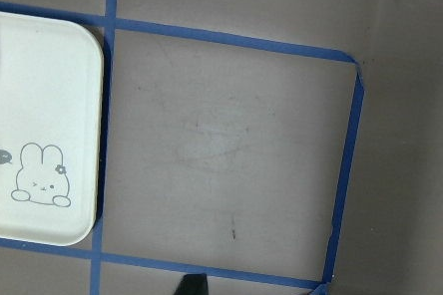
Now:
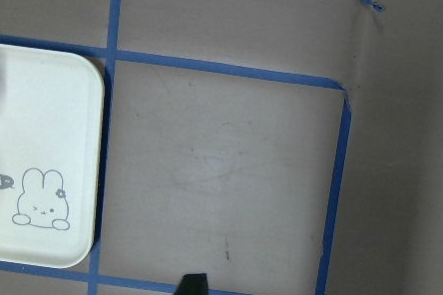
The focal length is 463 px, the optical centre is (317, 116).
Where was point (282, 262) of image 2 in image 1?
[290, 241]
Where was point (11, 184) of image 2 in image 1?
[9, 160]
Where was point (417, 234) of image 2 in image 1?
[430, 214]
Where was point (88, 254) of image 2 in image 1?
[90, 232]
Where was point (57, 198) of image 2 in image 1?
[57, 174]
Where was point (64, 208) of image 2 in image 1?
[64, 185]
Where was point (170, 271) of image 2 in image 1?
[175, 249]
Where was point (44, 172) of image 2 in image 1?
[43, 147]
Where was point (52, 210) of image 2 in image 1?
[52, 187]
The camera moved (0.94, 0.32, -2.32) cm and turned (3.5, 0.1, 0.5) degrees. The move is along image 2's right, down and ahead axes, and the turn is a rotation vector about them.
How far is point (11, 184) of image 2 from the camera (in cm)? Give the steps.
In image 1: (9, 160)
Lens distortion: small
Without the rotation = (9, 160) rotated by (-3.5, -0.1, -0.5) degrees = (6, 192)
Parallax in y = 192 - 184 = 8 px, too small to triangulate
Estimated depth ≈ 47.5 cm
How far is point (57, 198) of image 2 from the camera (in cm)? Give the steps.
In image 1: (57, 174)
Lens distortion: small
Without the rotation = (57, 174) rotated by (-3.5, -0.1, -0.5) degrees = (54, 205)
Parallax in y = 205 - 198 = 7 px, too small to triangulate
Estimated depth ≈ 47.6 cm
